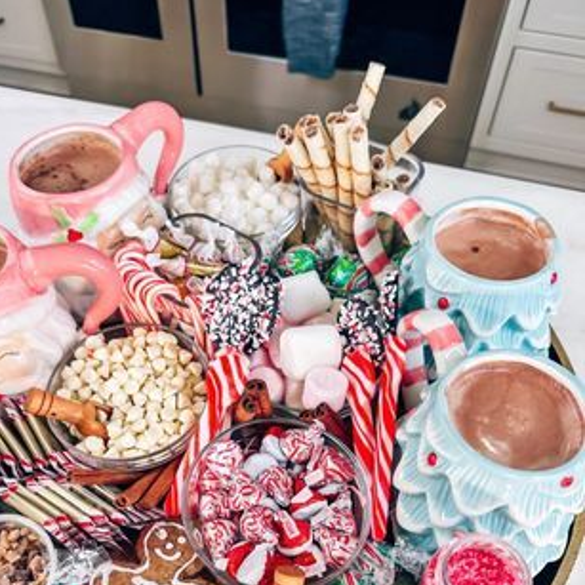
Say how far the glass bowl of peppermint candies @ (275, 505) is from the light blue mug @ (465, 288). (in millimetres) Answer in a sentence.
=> From the glass bowl of peppermint candies @ (275, 505) to the light blue mug @ (465, 288) it is 175 mm.
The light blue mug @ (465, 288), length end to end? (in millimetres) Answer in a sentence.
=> End to end, the light blue mug @ (465, 288) spans about 134 mm.
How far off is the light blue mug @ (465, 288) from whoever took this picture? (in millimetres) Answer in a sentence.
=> The distance from the camera to the light blue mug @ (465, 288) is 692 mm.
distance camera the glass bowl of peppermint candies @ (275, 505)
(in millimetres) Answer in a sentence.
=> The range from the camera to the glass bowl of peppermint candies @ (275, 505) is 687 mm.
